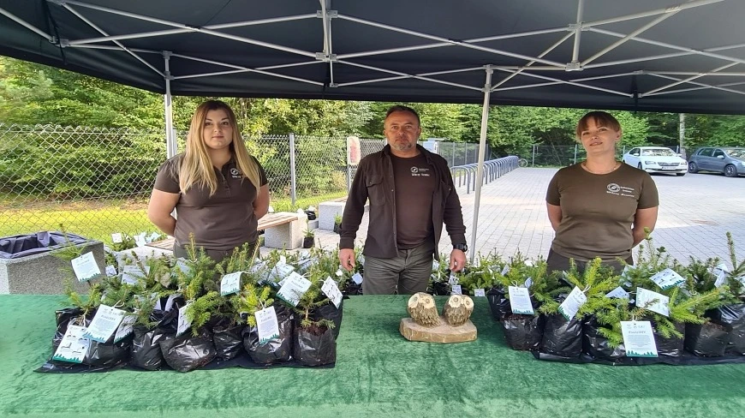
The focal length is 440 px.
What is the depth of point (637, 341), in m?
1.344
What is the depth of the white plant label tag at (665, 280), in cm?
140.7
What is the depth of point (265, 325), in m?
1.283
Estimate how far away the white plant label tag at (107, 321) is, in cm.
127.0
